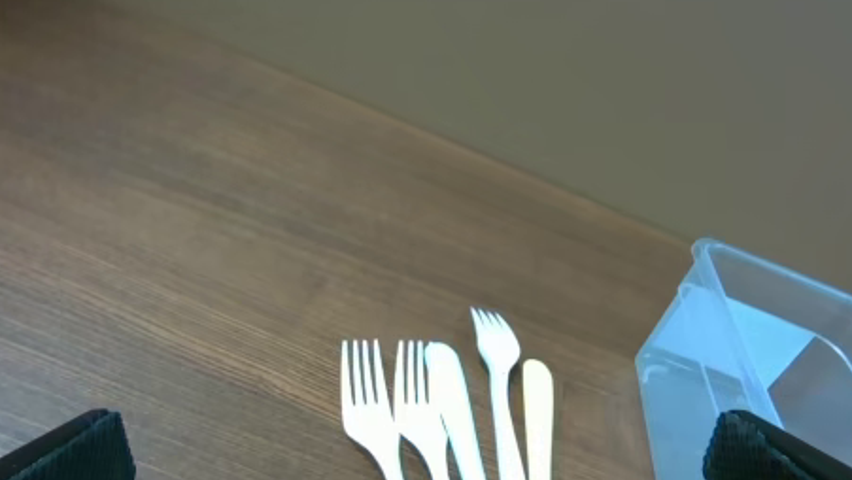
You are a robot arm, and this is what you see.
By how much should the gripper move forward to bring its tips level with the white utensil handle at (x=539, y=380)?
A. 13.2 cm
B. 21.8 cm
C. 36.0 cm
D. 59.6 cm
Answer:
B
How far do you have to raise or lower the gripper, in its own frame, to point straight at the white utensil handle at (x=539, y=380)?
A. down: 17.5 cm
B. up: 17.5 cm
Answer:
A
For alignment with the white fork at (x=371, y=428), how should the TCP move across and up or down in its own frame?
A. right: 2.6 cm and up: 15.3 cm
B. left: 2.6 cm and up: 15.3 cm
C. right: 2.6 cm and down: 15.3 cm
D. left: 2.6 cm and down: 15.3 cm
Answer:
D
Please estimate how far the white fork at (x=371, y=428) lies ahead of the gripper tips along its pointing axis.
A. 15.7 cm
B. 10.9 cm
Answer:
A
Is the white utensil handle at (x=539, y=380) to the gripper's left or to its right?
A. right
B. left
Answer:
A
